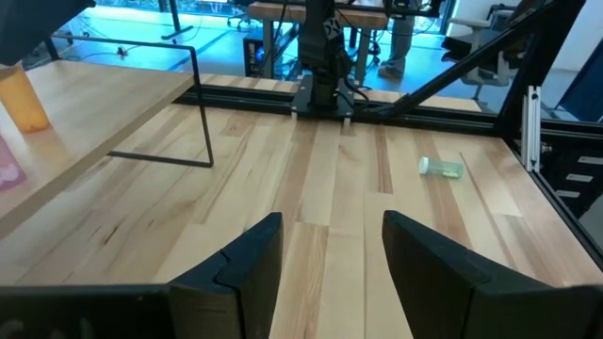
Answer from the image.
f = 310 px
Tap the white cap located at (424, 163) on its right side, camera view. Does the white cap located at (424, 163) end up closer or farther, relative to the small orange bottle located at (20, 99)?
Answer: Closer.
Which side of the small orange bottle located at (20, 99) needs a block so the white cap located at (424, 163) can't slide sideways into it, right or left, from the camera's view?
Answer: Right.
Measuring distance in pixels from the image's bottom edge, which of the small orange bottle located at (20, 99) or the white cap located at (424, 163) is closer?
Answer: The white cap.
